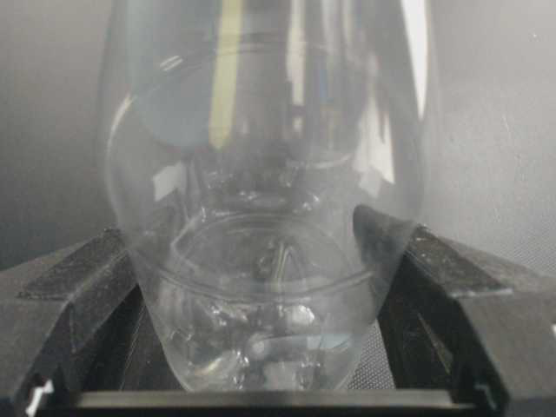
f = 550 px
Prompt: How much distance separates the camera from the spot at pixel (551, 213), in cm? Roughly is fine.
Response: 19 cm

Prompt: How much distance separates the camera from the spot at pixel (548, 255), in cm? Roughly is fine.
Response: 18 cm

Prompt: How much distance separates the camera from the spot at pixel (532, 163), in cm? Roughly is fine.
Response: 20 cm

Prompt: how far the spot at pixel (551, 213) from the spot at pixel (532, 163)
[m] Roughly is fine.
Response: 0.02 m

